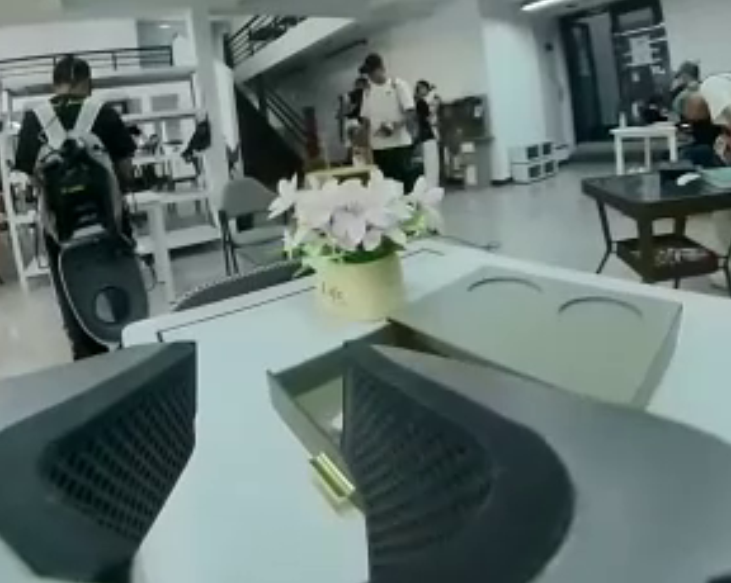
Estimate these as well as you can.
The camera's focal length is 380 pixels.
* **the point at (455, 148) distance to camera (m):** 5.2
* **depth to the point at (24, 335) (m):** 2.0
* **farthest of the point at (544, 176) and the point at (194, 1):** point at (544, 176)
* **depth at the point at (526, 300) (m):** 0.4
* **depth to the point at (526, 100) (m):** 5.0
